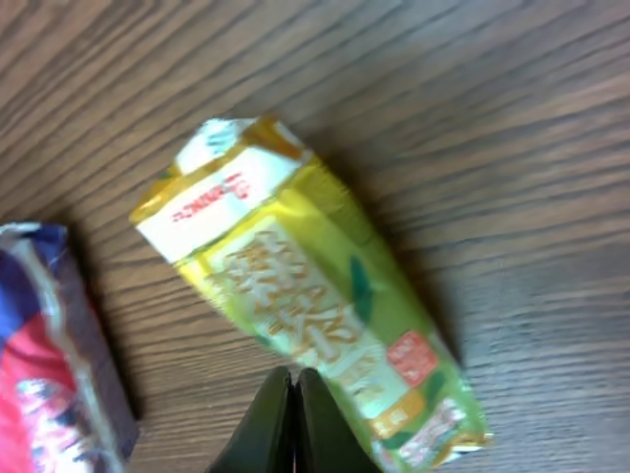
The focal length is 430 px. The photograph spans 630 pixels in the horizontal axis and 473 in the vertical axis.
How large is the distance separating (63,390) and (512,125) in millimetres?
195

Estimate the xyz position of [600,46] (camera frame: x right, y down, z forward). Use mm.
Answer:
(87, -58, 133)

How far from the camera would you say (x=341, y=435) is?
0.211 feet

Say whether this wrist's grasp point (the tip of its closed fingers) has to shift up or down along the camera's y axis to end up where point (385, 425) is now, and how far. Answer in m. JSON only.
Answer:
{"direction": "down", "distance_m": 0.026}

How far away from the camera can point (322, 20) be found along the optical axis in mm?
145

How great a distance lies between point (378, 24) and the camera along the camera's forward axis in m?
0.14

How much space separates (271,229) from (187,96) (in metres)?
0.08

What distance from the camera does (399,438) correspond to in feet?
0.46

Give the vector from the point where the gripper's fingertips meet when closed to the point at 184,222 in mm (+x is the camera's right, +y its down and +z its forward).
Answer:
(-33, -38, 27)

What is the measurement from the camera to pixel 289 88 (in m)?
0.15

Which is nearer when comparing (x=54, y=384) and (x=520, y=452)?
(x=54, y=384)

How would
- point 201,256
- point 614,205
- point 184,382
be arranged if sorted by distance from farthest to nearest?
point 184,382
point 614,205
point 201,256

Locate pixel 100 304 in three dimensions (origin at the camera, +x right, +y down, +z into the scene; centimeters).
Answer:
(-10.7, 3.4, 20.5)

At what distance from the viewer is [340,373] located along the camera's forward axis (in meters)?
0.13

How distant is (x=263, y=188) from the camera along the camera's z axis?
4.57 inches

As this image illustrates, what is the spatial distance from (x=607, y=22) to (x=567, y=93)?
0.02 metres

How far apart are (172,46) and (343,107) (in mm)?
69

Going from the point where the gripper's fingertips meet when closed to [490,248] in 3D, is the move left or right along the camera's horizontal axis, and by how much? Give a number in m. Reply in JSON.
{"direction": "right", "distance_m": 0.069}

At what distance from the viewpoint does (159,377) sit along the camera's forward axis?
21.3 cm

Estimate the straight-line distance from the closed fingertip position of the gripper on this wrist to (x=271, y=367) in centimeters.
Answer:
10.7

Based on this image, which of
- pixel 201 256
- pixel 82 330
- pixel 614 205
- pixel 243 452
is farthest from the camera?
pixel 82 330

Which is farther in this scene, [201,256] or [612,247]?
[612,247]

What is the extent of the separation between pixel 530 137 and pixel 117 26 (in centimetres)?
15.6

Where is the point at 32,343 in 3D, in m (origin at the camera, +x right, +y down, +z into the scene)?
(-0.108, 0.041, 0.156)

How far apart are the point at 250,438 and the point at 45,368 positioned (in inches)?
5.44

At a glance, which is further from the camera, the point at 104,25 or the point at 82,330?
the point at 82,330

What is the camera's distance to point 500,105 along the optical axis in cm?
14.4
